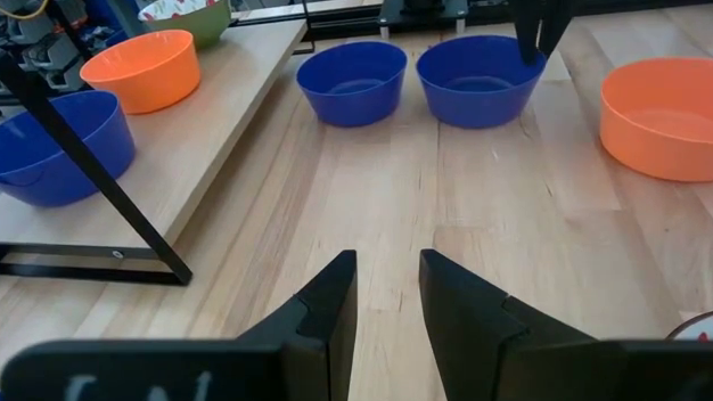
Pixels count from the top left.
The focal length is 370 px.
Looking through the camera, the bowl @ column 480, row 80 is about 423 millimeters away.
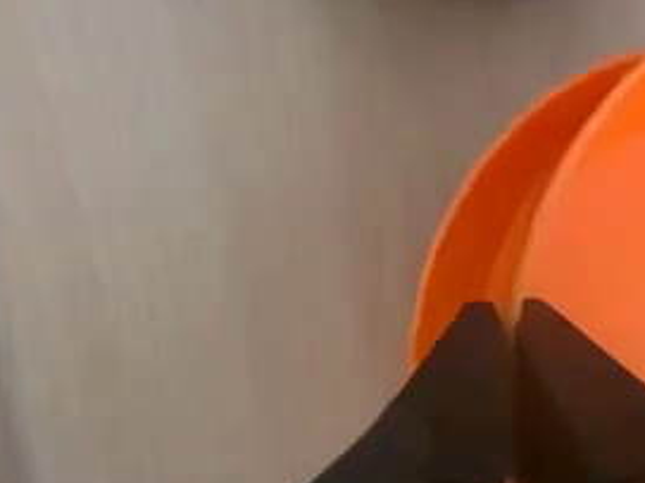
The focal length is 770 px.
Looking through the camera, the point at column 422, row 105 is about 172 millimeters away.
